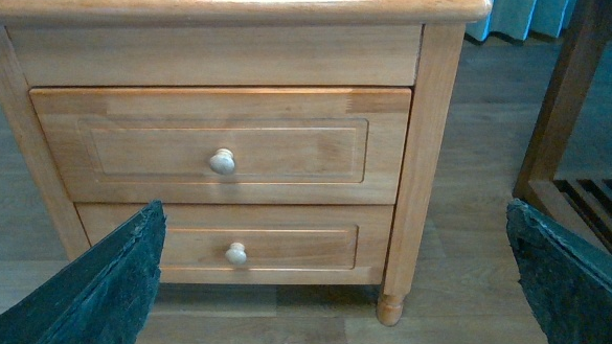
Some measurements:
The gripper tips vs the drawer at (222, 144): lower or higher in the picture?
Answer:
lower
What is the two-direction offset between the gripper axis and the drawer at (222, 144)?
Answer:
left by 8.5 centimeters, down by 17.3 centimeters
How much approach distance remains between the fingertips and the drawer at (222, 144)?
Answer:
roughly 28.8 centimeters
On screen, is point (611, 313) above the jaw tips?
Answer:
no
